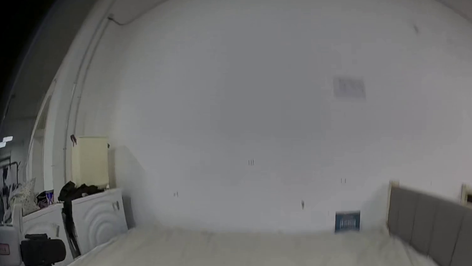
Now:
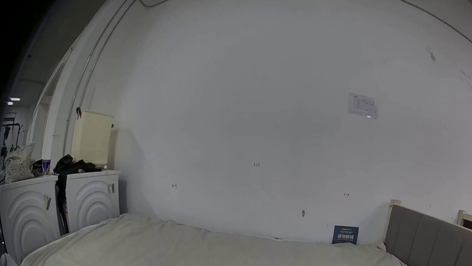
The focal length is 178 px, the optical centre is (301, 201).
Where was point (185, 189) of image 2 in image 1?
[186, 196]
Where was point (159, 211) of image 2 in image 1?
[164, 220]
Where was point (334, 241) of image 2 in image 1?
[336, 229]
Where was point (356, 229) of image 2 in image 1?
[357, 214]
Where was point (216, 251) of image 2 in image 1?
[221, 252]
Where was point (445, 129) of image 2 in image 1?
[437, 104]
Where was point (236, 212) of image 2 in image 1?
[237, 212]
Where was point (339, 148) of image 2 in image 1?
[330, 136]
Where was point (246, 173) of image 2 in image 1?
[242, 172]
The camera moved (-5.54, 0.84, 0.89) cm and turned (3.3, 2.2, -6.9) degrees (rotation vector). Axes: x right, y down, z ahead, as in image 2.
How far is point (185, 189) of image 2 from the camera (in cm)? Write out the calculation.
Match in image 1: (186, 196)
Lens distortion: too large to triangulate
Depth by eye ~ 113.2 cm
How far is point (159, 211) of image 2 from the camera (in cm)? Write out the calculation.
Match in image 1: (164, 220)
Lens distortion: too large to triangulate
Depth by eye ~ 114.4 cm
